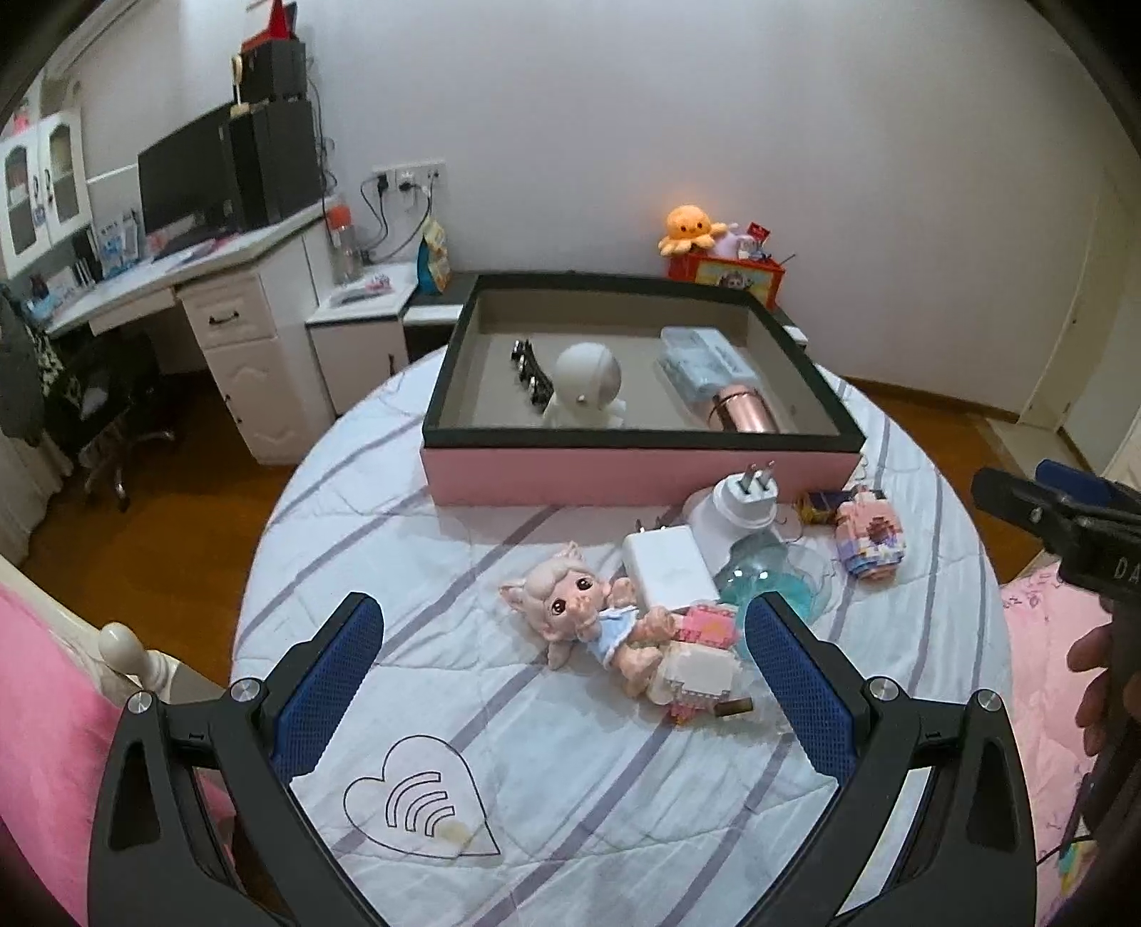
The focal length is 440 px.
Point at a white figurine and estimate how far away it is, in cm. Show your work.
Pixel: (588, 374)
Endpoints: (553, 385), (620, 385)
Size in pixels = 620 - 553 = 67 px
Real size: about 4.2 cm
Distance from the camera = focal length * real size / size in pixels = 440 * 4.2 / 67 = 27.6 cm
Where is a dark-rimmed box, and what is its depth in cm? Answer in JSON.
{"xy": [489, 452], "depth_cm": 23.9}
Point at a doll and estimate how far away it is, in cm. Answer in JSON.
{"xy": [560, 597], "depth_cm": 19.4}
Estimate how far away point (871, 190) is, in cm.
105.4
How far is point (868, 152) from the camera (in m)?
0.951
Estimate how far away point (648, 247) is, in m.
1.320
